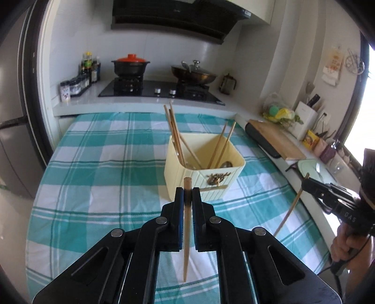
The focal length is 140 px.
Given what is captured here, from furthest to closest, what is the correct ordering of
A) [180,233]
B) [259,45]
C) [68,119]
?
[259,45] > [68,119] > [180,233]

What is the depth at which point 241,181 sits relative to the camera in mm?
441

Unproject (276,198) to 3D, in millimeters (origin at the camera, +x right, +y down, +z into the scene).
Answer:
(306, 150, 408)

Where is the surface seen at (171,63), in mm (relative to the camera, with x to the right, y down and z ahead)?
(-129, -751, 1018)

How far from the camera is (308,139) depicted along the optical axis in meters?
0.722

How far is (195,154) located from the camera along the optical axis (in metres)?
0.394

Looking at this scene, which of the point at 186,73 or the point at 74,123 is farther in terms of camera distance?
the point at 186,73

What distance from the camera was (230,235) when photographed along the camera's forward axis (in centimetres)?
6.7

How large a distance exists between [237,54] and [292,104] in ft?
2.155

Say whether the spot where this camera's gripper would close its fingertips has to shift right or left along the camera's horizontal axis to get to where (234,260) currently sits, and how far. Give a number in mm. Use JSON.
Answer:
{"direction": "right", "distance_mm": 22}

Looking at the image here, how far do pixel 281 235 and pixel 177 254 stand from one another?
297 mm

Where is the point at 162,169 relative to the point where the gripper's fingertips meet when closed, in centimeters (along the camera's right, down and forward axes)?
(-6.8, 0.7, 28.7)

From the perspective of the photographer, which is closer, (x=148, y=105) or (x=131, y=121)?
(x=131, y=121)

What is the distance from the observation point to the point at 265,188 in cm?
44.0

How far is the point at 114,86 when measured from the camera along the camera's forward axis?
0.723 m

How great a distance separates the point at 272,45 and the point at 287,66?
0.649ft

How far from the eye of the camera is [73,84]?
531 mm

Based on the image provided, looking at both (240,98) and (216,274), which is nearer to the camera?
(216,274)

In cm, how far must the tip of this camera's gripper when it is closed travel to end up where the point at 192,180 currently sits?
14.9

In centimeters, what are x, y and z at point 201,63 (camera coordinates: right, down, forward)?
(12.8, -79.5, 107.0)

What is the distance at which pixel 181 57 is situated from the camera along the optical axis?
100.1 centimetres

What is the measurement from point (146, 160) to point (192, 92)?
0.644 m

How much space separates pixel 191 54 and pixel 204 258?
1302mm

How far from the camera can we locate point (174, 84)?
1002 millimetres

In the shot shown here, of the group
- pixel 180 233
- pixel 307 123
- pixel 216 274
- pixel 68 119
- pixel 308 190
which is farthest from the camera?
pixel 307 123

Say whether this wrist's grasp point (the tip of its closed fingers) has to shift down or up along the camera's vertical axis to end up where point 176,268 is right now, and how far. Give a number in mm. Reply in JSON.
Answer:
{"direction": "down", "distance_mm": 185}

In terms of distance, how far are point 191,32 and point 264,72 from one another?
24.20 inches
